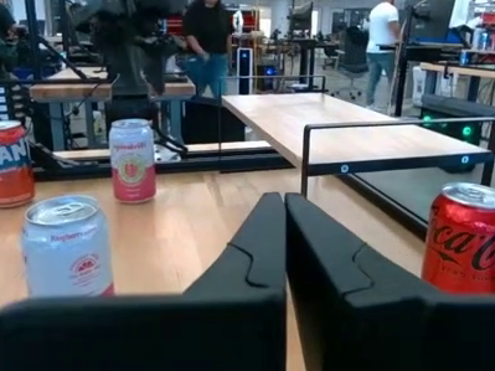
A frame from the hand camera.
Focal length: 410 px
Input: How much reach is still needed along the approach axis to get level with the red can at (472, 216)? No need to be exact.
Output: 187 millimetres
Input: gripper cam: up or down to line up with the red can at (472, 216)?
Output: Down
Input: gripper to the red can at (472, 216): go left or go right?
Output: Right
